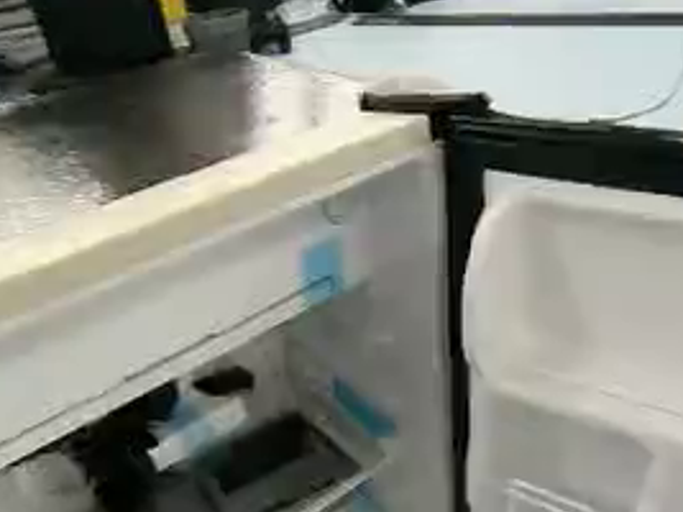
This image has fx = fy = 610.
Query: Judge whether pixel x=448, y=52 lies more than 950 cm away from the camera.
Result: no
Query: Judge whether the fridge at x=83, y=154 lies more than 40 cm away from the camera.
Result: yes
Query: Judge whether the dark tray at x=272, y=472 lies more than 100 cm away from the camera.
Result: no
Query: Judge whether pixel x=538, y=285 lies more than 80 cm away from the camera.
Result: no
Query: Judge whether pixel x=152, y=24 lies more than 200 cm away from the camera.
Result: yes
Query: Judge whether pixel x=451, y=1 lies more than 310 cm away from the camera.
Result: yes
